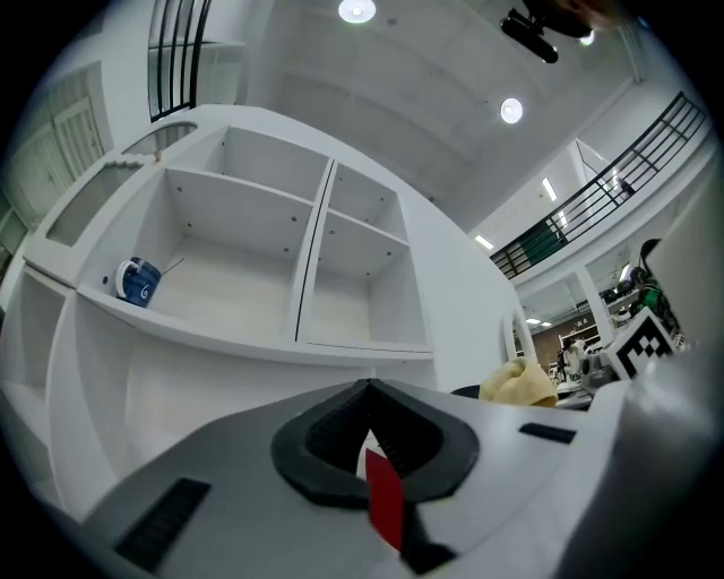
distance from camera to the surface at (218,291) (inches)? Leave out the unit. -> 15.4
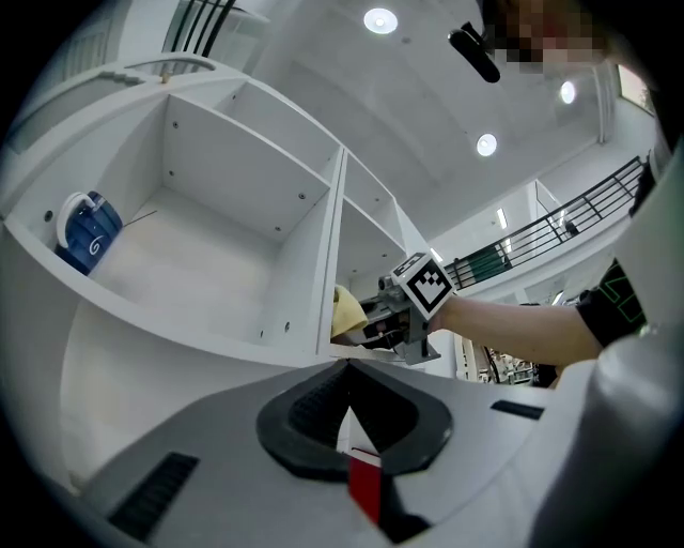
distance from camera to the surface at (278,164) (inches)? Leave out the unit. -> 10.2
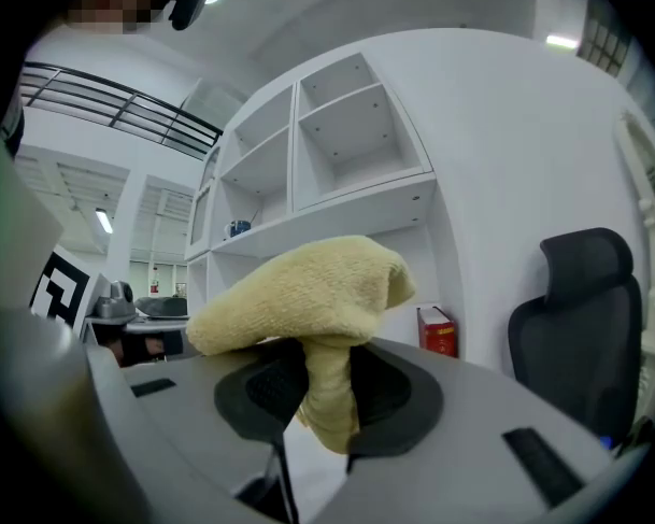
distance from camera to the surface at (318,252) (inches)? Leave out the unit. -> 2.7
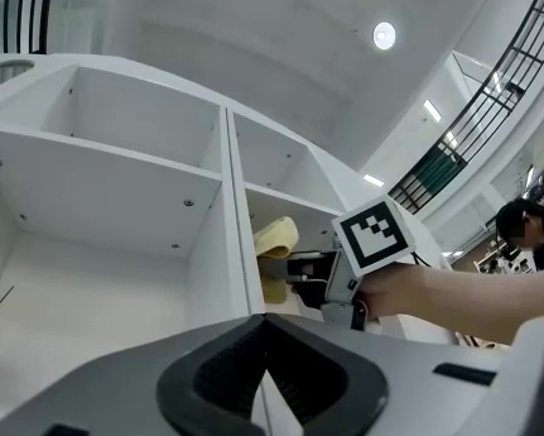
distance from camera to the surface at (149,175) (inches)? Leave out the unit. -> 8.5
